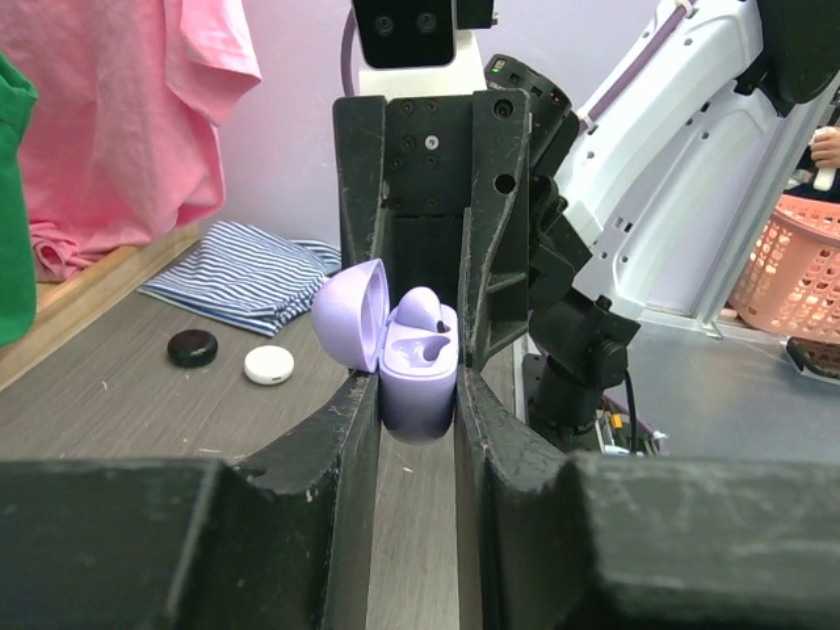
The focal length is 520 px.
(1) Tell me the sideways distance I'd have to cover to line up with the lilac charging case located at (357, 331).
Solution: 1.3 cm left
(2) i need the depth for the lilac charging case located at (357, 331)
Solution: Around 12.6 cm
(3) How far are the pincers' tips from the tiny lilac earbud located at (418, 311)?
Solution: Around 1.9 cm
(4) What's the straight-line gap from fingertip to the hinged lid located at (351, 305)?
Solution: Around 3.3 cm
